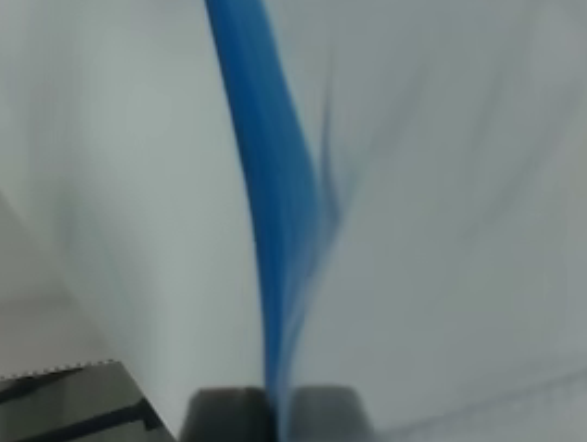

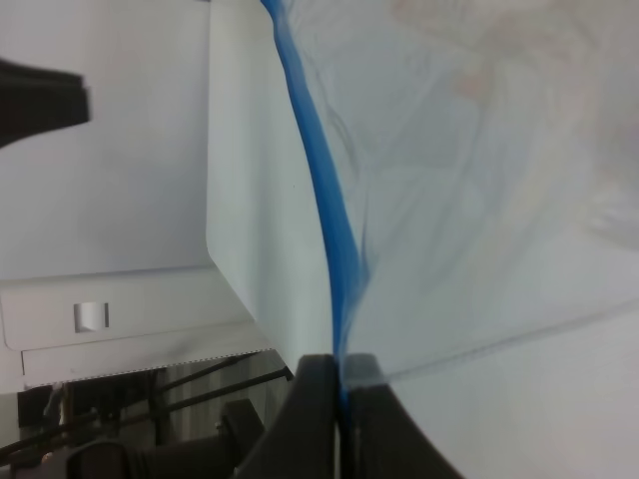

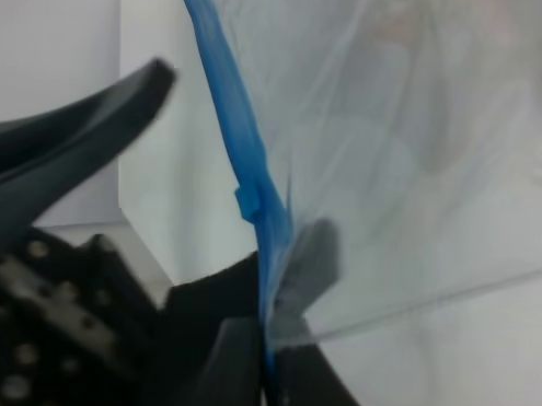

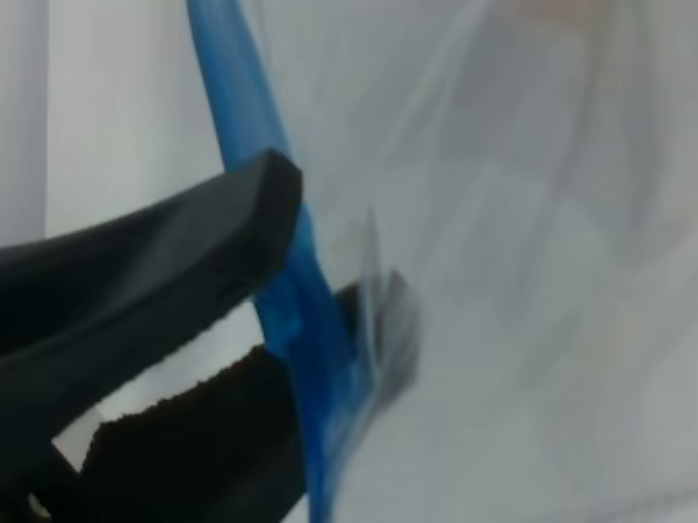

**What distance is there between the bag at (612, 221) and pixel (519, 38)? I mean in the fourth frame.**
approx 0.059m

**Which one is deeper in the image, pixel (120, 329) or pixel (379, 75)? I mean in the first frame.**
Pixel (120, 329) is deeper.

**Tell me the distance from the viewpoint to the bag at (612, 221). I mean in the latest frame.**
0.315m.

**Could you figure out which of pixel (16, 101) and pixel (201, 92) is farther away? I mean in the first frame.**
Pixel (16, 101) is farther.

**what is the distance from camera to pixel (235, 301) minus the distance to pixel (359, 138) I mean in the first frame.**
Around 0.096m deeper.

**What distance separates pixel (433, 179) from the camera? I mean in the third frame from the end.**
Somewhere near 0.362m.

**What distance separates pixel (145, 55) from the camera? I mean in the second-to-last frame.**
That's 0.692m.

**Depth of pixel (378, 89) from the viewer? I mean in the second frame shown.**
Around 0.406m.

